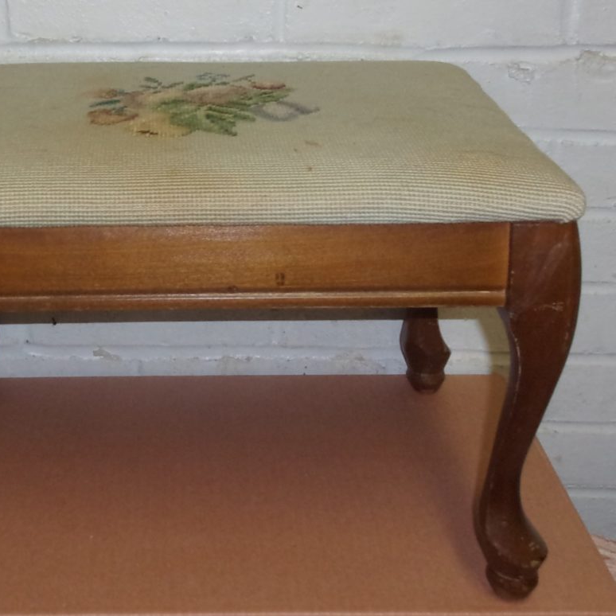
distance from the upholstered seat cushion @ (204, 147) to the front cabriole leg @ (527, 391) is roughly two hundred thirty-five millimetres
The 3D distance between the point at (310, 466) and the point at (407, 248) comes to two hundred seventy-four millimetres.
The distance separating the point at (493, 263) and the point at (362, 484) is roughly two hundred fifty-seven millimetres.
